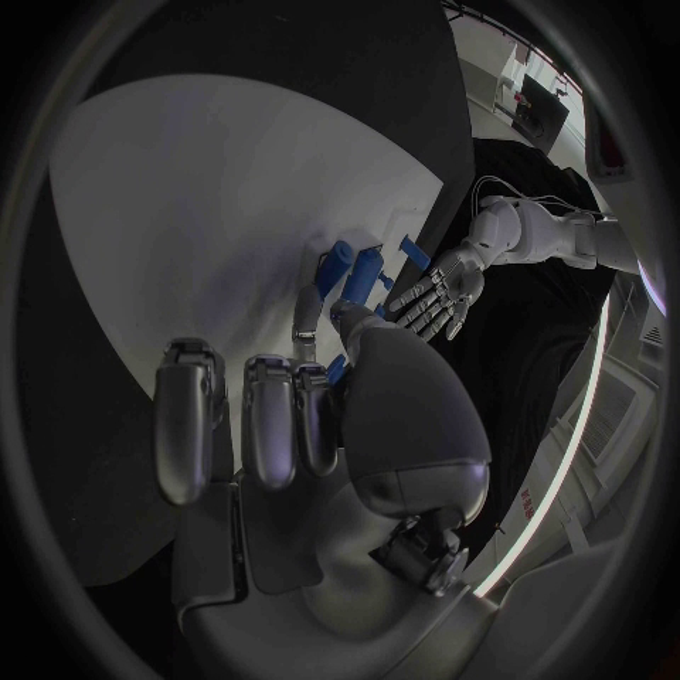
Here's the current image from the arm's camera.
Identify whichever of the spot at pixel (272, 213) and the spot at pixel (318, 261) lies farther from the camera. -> The spot at pixel (318, 261)
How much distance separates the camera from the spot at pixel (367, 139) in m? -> 0.105 m
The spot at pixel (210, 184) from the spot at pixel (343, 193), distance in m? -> 0.093 m
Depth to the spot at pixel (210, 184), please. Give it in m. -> 0.061 m
